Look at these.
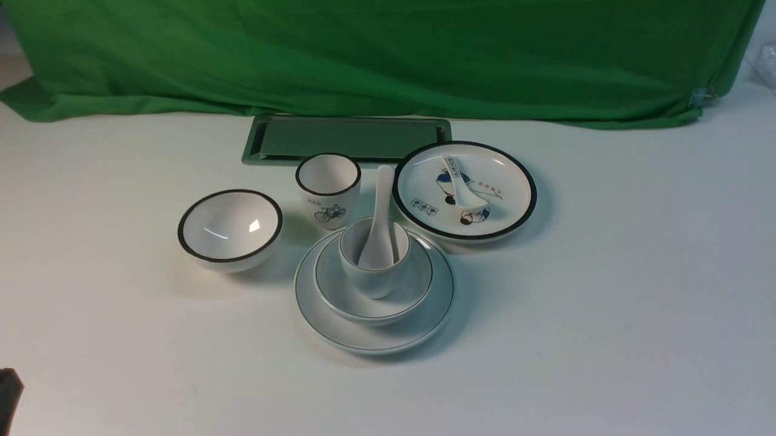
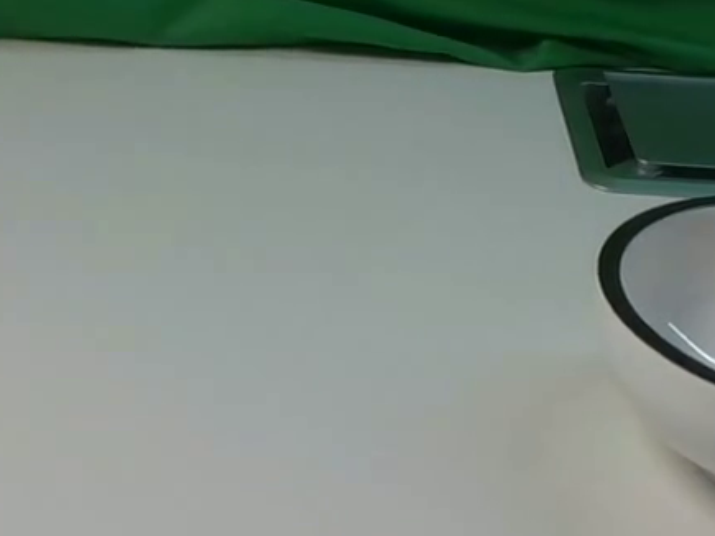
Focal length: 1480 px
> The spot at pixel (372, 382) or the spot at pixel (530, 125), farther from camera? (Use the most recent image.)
spot at pixel (530, 125)
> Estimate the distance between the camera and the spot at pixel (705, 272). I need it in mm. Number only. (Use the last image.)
410
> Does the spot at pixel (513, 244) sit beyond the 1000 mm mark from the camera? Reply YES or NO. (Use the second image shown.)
NO
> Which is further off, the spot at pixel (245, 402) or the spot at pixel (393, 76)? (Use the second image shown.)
spot at pixel (393, 76)
